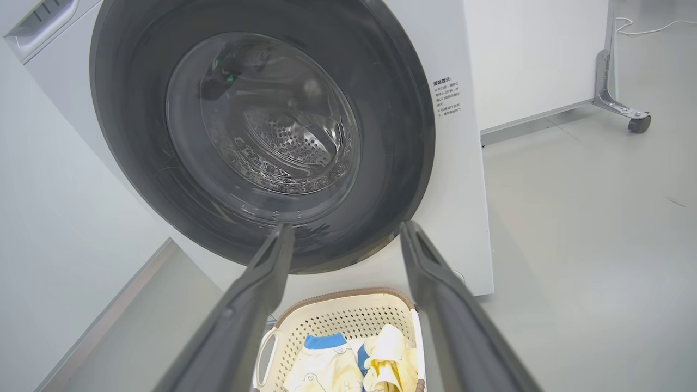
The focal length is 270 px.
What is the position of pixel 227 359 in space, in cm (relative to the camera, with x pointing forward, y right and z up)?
(6.2, -2.8, -3.3)

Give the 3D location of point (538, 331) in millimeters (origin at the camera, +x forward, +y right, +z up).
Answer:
(513, 374, -225)

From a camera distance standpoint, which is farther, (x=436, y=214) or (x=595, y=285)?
(x=595, y=285)

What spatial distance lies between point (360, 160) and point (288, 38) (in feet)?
0.592

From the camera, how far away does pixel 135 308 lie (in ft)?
3.585

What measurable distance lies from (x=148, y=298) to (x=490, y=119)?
1.564 metres

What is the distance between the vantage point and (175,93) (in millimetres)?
390

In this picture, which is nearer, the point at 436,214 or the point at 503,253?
the point at 436,214

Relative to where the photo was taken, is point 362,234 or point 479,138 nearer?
point 479,138

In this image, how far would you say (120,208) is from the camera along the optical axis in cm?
114.5

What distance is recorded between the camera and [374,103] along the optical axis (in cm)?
33.5

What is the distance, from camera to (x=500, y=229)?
74.4cm

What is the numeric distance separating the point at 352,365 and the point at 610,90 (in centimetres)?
128.3

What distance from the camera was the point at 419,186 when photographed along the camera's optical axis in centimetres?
37.5

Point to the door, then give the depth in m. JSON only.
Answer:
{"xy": [131, 141], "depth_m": 0.408}

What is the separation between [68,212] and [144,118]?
0.933 metres

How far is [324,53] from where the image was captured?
31.3 centimetres

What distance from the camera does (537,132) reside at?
1.056m
